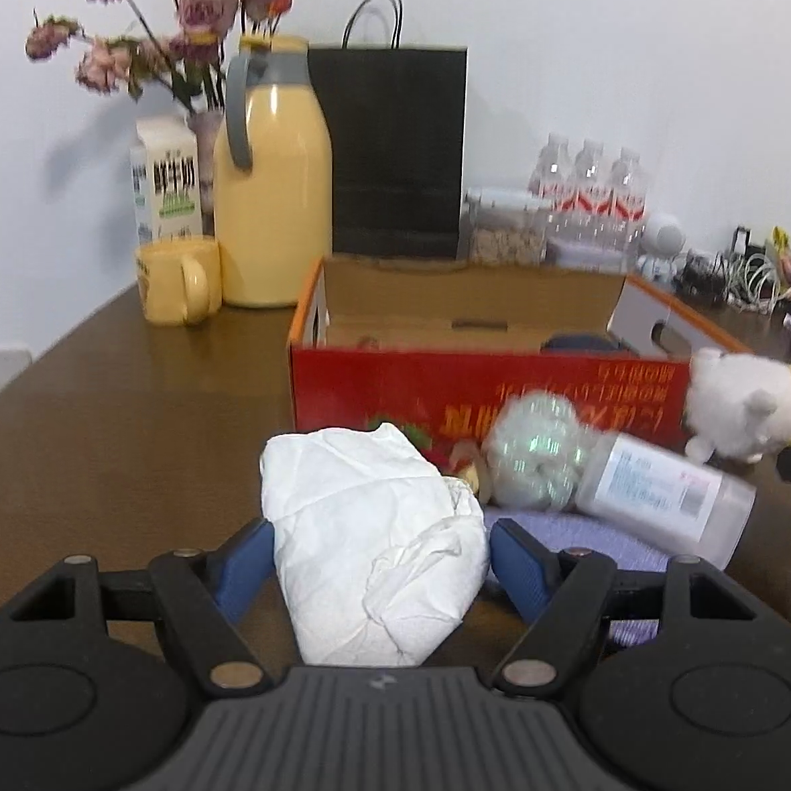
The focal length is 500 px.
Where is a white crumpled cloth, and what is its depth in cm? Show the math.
Position in the image: (371, 537)
Opposite edges: (274, 554), (487, 539)
Size in the image = sqrt((487 - 274)^2 + (554 - 539)^2) = 214 px
Physical size ≈ 6.2 cm
Distance = focal length * physical size / size in the image = 500 * 6.2 / 214 = 14.5 cm
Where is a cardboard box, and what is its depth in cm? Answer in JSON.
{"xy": [489, 386], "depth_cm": 27.9}
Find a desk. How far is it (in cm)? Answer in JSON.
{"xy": [86, 427], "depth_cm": 31.7}
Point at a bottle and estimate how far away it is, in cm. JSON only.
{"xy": [663, 494], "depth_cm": 19.3}
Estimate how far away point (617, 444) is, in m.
0.21
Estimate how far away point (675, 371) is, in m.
0.28
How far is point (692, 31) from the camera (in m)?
0.55
